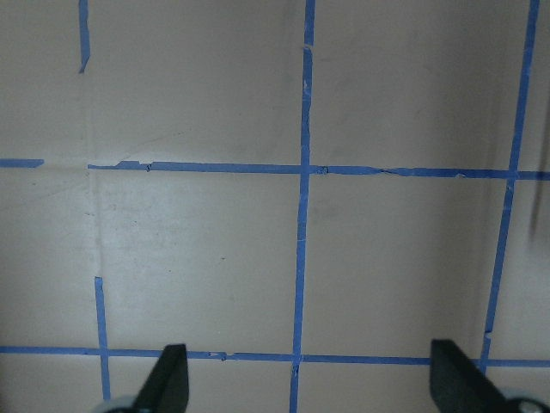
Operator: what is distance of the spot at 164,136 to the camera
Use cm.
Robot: 45.5 cm
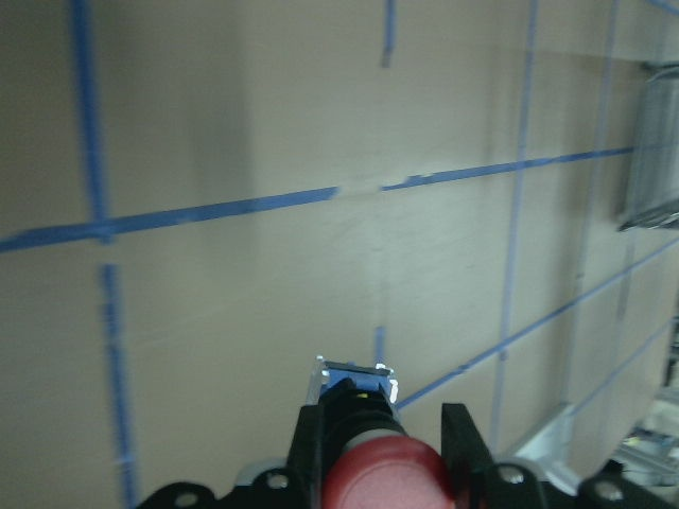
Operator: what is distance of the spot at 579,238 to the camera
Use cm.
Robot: 77.9 cm
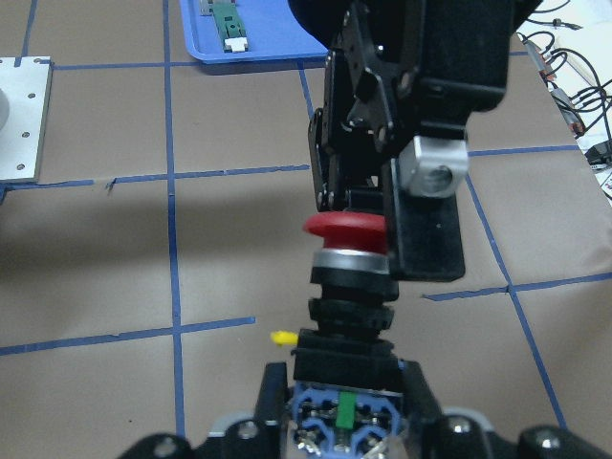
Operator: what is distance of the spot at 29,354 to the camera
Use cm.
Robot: 54.5 cm
